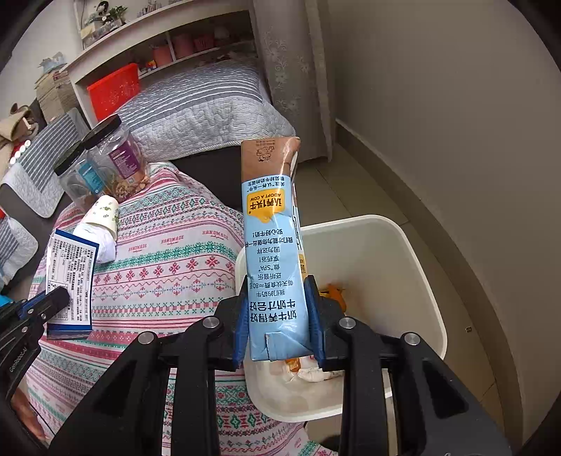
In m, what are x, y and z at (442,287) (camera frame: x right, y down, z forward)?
(0.432, 0.156, 0.444)

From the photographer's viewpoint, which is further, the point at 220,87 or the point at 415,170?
the point at 415,170

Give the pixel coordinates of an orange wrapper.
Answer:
(337, 293)

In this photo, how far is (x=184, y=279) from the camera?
251 millimetres

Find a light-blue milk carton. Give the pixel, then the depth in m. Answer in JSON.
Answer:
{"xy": [272, 246], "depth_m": 0.096}

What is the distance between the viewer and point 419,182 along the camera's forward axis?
50.3 cm

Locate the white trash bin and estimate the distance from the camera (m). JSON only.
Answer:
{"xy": [385, 275], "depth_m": 0.300}

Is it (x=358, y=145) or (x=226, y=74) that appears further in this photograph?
(x=358, y=145)

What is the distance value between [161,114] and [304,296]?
48.1 centimetres

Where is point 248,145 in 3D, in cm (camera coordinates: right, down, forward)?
(-1.8, -4.6, 11.2)

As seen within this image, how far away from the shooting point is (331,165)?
760 mm

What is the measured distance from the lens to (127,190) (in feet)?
1.190

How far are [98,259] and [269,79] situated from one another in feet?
1.895

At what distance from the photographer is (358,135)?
708mm

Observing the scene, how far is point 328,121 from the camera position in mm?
594

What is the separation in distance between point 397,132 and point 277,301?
0.622 m

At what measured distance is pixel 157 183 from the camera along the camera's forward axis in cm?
36.4

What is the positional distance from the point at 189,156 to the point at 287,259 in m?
0.448

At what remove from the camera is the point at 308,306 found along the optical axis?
95 mm

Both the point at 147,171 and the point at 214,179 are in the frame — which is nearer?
the point at 147,171
